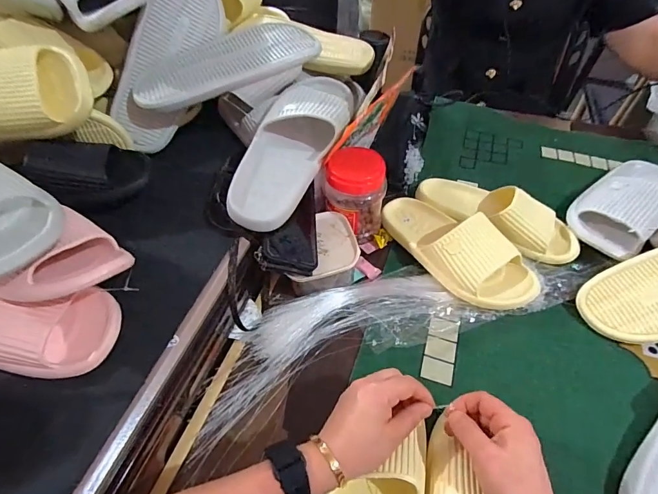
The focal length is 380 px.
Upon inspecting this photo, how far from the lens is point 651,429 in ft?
1.39

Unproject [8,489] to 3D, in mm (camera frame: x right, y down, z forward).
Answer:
(-270, 204, 320)

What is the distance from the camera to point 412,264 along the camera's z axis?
0.59 metres

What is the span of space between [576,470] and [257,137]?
0.56 m

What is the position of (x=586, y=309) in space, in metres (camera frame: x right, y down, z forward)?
(0.354, 0.086, 0.521)

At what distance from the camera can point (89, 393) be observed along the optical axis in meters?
0.37

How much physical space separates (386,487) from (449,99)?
769mm

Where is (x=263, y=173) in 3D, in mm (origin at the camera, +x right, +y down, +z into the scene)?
(-88, -97, 506)

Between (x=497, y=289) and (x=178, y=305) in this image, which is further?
(x=497, y=289)

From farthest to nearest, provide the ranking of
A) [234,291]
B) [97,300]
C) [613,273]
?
[613,273]
[234,291]
[97,300]

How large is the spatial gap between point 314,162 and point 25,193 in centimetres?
32.4

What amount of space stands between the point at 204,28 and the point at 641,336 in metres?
0.76

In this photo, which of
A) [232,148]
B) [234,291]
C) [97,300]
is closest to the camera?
[97,300]

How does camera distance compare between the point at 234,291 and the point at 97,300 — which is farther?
the point at 234,291

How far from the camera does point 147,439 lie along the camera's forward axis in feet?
1.22

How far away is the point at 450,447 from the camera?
38.3cm

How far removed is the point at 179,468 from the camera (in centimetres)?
42.1

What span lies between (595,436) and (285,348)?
1.253 ft

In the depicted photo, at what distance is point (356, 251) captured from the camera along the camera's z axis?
0.53 meters

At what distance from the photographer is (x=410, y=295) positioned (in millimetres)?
540

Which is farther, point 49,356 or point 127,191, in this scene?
point 127,191

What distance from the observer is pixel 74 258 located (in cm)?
38.6

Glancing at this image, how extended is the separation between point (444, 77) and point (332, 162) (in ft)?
2.15
